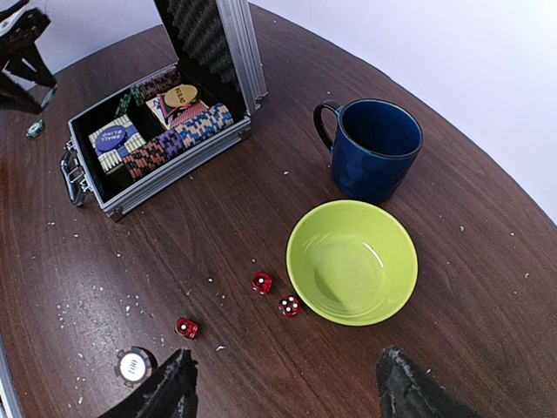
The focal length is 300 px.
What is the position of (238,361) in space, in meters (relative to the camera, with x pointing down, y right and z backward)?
(0.136, -0.039, -0.234)

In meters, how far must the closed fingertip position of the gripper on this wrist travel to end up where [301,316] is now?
0.173

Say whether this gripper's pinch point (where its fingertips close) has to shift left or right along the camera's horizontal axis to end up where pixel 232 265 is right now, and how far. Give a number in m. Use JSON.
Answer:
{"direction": "left", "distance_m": 0.051}

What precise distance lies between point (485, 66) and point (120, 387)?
22.88 inches

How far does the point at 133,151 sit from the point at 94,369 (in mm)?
241

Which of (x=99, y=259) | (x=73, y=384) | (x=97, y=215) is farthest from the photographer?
(x=97, y=215)

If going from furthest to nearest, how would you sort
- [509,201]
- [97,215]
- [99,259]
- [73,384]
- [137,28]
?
1. [137,28]
2. [509,201]
3. [97,215]
4. [99,259]
5. [73,384]

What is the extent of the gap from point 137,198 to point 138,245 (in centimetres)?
5.4

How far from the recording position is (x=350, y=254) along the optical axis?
10.82 inches

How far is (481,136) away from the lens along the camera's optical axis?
1.245ft

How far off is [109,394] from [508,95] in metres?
0.592

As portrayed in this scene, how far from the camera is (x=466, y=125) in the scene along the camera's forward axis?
0.393m

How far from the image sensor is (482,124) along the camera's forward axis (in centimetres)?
36.8

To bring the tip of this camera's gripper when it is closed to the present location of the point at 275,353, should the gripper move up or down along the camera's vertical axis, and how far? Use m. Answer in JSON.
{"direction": "down", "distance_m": 0.075}

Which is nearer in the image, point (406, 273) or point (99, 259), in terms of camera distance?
point (406, 273)

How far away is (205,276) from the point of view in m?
0.277

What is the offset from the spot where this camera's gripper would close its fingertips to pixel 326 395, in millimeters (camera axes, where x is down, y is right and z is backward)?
(109, 36, -126)

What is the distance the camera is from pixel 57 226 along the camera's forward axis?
11.71 inches

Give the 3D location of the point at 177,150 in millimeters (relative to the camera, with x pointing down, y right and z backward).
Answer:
(-65, -121, -322)

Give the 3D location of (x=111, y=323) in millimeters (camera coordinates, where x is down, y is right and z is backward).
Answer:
(116, -169, -243)

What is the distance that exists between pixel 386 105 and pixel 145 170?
0.906ft

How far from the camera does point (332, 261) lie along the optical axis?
0.272 m

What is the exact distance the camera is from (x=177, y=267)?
280mm

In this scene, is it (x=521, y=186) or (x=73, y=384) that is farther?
(x=521, y=186)

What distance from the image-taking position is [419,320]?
0.254 meters

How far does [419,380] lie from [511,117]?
0.423 metres

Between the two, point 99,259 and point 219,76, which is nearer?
point 99,259
